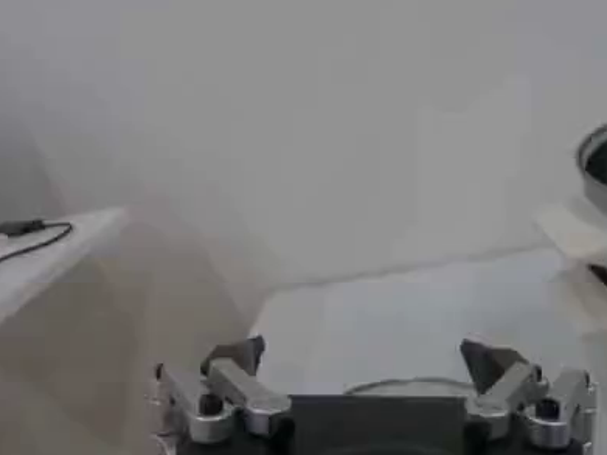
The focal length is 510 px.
Comparing the spot at (387, 267) and the spot at (452, 347), the more distant object is the spot at (387, 267).
For the spot at (508, 106) versus the spot at (286, 267), the deeper object is the spot at (286, 267).
The distance between the lens and the spot at (381, 387) is 55 centimetres.
The range from the camera to the spot at (575, 286) is 37 centimetres.
